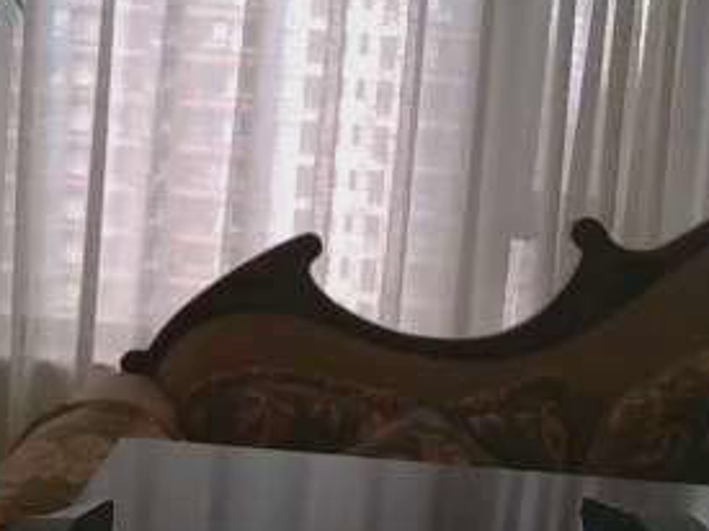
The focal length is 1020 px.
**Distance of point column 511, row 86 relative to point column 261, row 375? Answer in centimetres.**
Approx. 115.4 centimetres

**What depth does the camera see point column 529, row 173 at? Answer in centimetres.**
Approx. 258.0 centimetres

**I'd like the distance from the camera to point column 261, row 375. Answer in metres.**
Approx. 1.767 metres

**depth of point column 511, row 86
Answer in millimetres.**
Approx. 2558 millimetres

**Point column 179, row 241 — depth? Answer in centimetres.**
Approx. 252.1 centimetres

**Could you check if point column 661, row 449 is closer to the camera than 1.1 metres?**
No

